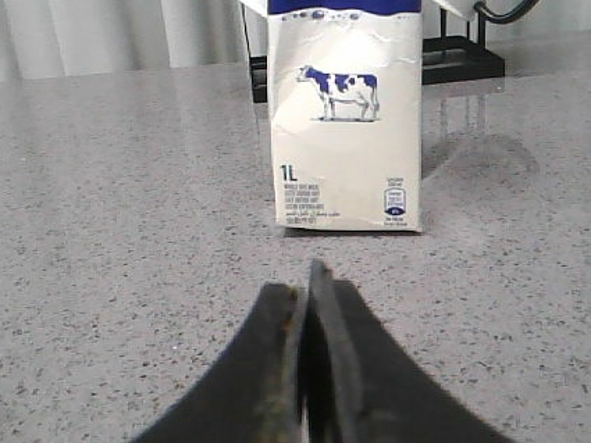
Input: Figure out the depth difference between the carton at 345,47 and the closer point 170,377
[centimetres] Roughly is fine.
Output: Approx. 5 cm
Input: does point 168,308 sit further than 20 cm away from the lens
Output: Yes
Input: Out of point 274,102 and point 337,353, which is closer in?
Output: Point 337,353
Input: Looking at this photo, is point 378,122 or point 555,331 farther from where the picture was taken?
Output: Point 378,122
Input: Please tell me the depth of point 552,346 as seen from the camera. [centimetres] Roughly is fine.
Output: Approx. 26 cm
